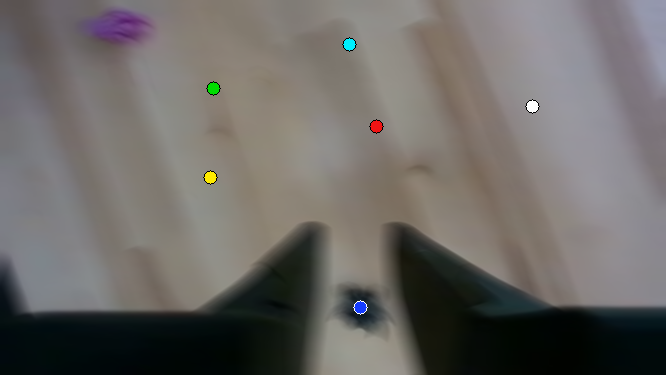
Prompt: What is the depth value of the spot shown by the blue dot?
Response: 19.3 cm

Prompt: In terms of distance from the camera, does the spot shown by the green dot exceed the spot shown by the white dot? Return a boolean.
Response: true

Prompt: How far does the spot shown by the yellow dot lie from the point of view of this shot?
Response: 20.5 cm

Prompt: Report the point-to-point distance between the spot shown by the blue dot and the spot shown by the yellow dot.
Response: 11.7 cm

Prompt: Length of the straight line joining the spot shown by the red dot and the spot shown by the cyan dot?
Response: 4.8 cm

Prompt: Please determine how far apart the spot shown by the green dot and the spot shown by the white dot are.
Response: 17.8 cm

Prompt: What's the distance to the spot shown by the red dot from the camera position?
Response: 18.8 cm

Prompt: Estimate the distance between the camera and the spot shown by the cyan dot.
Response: 18.8 cm

